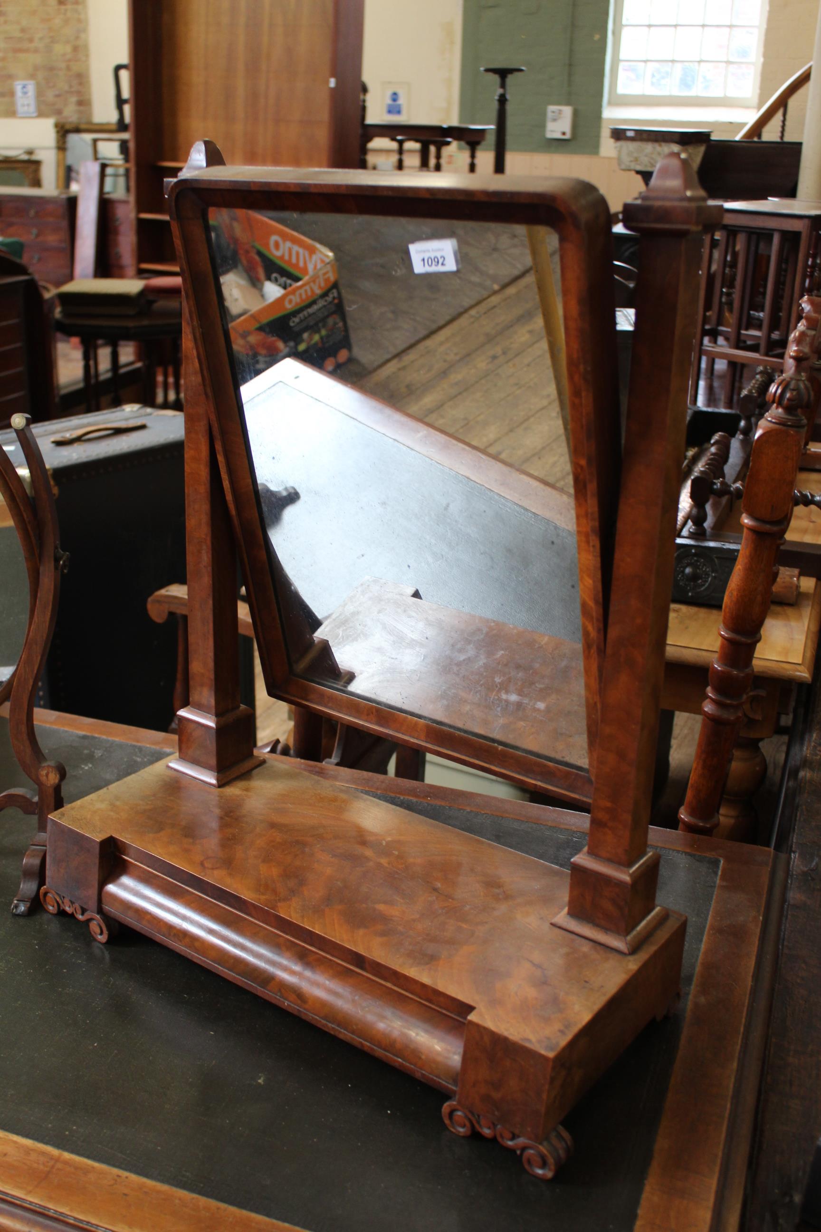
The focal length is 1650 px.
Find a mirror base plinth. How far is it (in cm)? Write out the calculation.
Pixel: (373, 930)
Endpoints: (68, 807), (634, 1034)
Span in pixels = sqrt((634 - 68)^2 + (1034 - 807)^2) = 610 px
Physical span ≈ 42.8 cm
Distance = focal length * physical span / span in pixels = 1650 * 42.8 / 610 = 115.8 cm
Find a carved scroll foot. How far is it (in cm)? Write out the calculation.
Pixel: (523, 1147)
Endpoints: (442, 1112), (565, 1160)
Span in pixels = sqrt((565 - 442)^2 + (1160 - 1112)^2) = 132 px
Physical span ≈ 8.4 cm
Distance = focal length * physical span / span in pixels = 1650 * 8.4 / 132 = 105.0 cm
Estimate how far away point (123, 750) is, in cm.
156.1
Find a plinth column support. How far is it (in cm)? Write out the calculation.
Pixel: (640, 567)
Endpoints: (609, 943), (677, 154)
Span in pixels = sqrt((677 - 609)^2 + (943 - 154)^2) = 792 px
Physical span ≈ 50.0 cm
Distance = focal length * physical span / span in pixels = 1650 * 50.0 / 792 = 104.2 cm
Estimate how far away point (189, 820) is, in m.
1.270
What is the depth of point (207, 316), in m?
1.206
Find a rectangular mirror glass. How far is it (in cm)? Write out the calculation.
Pixel: (410, 465)
Endpoints: (326, 213), (548, 780)
Span in pixels = sqrt((548 - 326)^2 + (780 - 213)^2) = 609 px
Physical span ≈ 43.9 cm
Distance = focal length * physical span / span in pixels = 1650 * 43.9 / 609 = 118.9 cm
